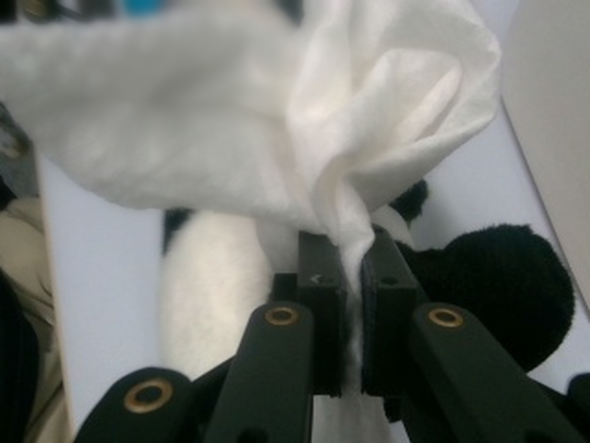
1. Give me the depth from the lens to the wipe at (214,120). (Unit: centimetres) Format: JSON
{"result_cm": 9.2}
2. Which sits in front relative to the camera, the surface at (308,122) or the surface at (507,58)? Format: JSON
{"result": "surface at (308,122)"}
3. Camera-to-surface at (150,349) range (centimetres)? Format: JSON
{"result_cm": 25.7}
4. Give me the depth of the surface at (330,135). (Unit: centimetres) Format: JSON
{"result_cm": 8.9}
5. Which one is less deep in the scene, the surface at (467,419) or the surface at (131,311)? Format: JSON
{"result": "surface at (467,419)"}
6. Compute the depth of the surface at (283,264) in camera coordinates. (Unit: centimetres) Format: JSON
{"result_cm": 11.2}
